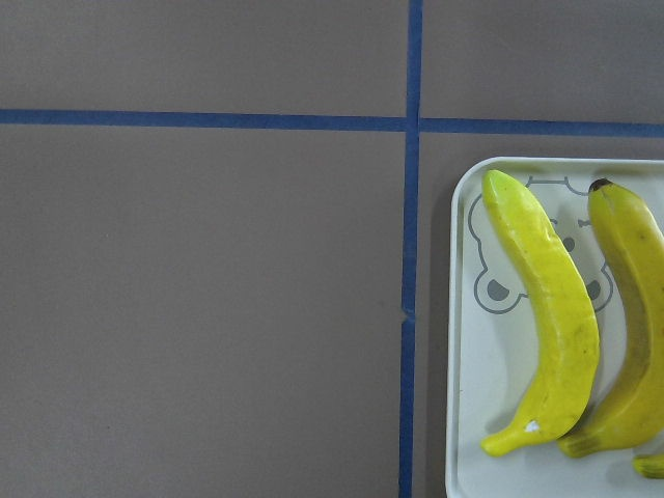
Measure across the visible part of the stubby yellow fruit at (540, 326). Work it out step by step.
Physical span ≈ 16.4 cm
Edge pixels: (540, 443), (541, 206)
Span in pixels = √((541 - 540)² + (443 - 206)²) = 237 px
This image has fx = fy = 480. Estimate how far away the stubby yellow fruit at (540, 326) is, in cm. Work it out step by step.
Depth = focal length × physical span / span in pixels = 480 × 16.4 / 237 = 33.2 cm
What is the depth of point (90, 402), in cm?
34.4
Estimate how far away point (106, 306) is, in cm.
34.1
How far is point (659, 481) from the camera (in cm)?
36.5
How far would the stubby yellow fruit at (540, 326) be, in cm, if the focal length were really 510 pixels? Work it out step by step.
Depth = focal length × physical span / span in pixels = 510 × 16.4 / 237 = 35.3 cm
